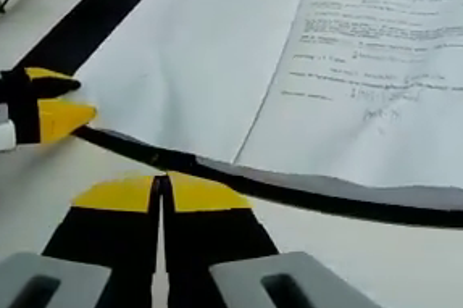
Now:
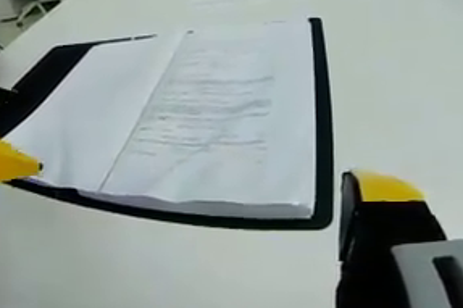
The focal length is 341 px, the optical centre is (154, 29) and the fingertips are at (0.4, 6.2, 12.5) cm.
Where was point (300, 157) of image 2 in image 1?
out of view
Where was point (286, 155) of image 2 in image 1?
out of view
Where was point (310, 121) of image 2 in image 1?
out of view
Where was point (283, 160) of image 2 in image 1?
out of view
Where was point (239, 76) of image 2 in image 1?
out of view
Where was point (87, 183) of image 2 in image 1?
[216, 147]
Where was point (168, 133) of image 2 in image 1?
[340, 64]
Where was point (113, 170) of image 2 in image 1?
[258, 124]
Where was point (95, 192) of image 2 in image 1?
[231, 164]
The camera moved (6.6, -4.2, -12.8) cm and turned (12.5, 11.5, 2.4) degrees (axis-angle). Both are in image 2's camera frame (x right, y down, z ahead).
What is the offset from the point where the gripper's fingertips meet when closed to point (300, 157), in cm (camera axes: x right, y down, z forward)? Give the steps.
Match in image 1: out of view, so can't triangulate
Depth by eye: about 24.6 cm
Right of the camera: about 12.0 cm
Down from the camera: about 10.4 cm
Offset = (right, down, depth) - fingertips = (12.0, 10.4, 24.6) - (0.4, 6.2, 12.5) = (11.6, 4.2, 12.1) cm
Between the fingers? no
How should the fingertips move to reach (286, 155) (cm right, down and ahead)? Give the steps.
Match in image 1: out of view, so can't triangulate
Depth by eye: about 25.3 cm
Right of the camera: about 10.9 cm
Down from the camera: about 10.4 cm
Offset = (right, down, depth) - fingertips = (10.9, 10.4, 25.3) - (0.4, 6.2, 12.5) = (10.5, 4.2, 12.8) cm
Between the fingers? no
